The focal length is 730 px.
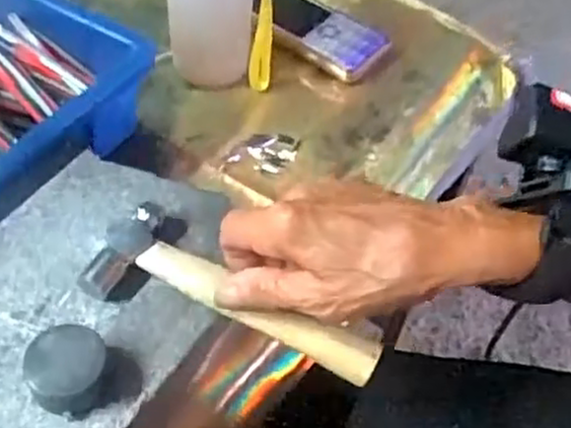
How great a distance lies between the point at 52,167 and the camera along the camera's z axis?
1.411ft

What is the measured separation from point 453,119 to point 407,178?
7.2 centimetres

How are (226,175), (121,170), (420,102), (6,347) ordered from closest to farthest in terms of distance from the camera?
(6,347)
(121,170)
(226,175)
(420,102)

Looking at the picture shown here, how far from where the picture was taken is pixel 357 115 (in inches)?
21.84

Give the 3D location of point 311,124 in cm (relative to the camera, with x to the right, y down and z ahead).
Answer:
(1.9, -6.6, 54.8)

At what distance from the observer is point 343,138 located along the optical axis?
541 mm

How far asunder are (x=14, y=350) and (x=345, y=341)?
161 millimetres

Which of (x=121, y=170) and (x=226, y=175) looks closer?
(x=121, y=170)

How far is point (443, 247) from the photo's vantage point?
0.310 meters

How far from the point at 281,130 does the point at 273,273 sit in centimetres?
22.2

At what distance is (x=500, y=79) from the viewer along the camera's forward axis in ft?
1.993

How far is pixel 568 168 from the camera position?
308mm

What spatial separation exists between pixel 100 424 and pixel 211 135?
25.7 centimetres

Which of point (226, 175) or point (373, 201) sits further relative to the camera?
point (226, 175)

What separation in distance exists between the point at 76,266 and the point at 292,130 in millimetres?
217

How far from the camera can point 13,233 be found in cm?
39.2

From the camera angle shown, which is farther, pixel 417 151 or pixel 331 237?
pixel 417 151

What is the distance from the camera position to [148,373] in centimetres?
34.7

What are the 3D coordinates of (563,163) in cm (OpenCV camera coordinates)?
(11.3, -2.1, 31.1)

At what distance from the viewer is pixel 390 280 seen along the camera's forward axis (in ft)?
1.015

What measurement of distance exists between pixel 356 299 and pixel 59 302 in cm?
15.6

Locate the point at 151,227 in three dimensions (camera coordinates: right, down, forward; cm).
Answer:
(-7.1, 0.7, 38.3)

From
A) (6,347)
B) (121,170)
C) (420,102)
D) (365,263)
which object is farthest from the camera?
(420,102)
